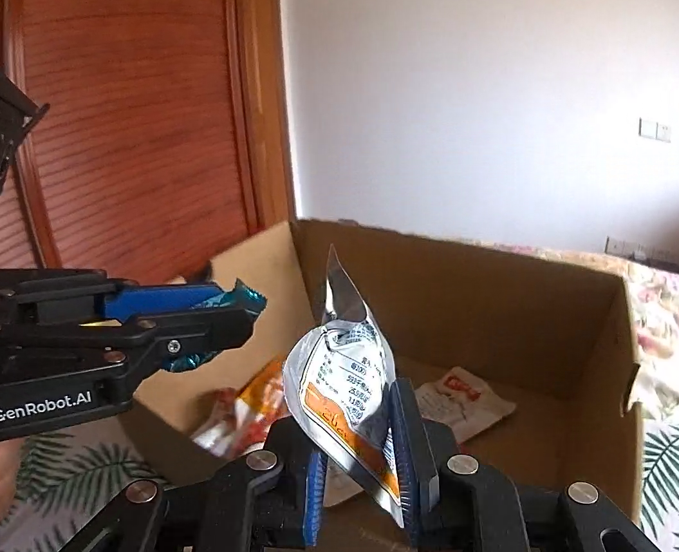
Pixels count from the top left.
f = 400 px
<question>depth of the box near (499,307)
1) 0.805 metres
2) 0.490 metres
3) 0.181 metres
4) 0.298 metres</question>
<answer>4</answer>
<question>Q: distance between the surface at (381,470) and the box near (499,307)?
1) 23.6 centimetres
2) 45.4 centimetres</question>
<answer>1</answer>
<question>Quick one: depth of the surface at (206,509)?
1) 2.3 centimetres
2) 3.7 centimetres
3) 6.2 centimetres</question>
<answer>3</answer>
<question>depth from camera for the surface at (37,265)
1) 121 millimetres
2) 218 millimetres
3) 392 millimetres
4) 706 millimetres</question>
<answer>4</answer>
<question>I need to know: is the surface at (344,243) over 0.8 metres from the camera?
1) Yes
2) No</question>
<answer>2</answer>
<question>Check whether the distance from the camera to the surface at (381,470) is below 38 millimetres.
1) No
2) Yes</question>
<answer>1</answer>
